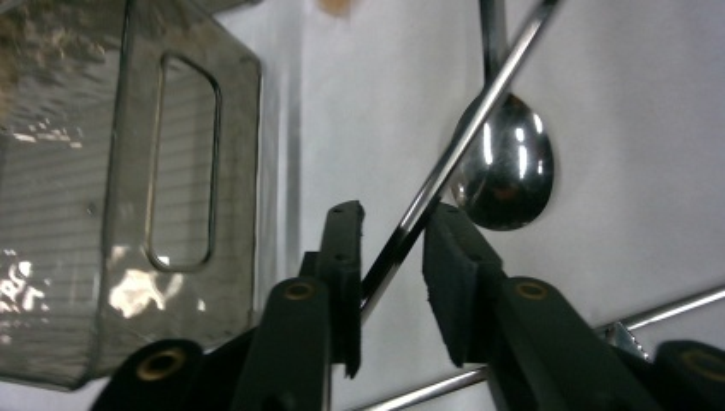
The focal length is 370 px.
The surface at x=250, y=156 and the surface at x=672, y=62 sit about 6.8 inches from each other.
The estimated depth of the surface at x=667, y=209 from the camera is 4.8 inches.
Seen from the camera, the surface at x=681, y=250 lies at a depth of 4.7 inches.
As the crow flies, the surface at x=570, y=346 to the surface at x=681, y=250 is 3.8 inches.
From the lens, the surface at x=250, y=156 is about 7.2 inches away.
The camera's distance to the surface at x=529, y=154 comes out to 5.3 inches.
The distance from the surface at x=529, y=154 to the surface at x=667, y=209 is 1.8 inches.
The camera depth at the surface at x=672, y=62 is 5.0 inches.
